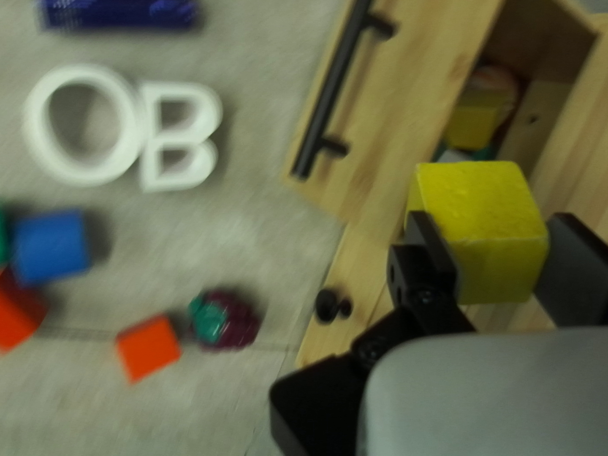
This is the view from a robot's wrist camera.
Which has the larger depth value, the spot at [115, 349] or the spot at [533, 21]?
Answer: The spot at [115, 349].
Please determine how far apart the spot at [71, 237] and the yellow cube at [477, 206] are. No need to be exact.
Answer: Approx. 25 cm.
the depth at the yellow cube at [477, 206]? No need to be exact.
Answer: Approx. 16 cm.
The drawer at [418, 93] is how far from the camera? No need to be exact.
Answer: Approx. 25 cm.
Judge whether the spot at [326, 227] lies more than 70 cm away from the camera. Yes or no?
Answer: No.
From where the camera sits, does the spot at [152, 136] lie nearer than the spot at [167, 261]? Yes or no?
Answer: Yes.
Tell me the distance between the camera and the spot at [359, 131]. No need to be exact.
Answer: Approx. 29 cm.
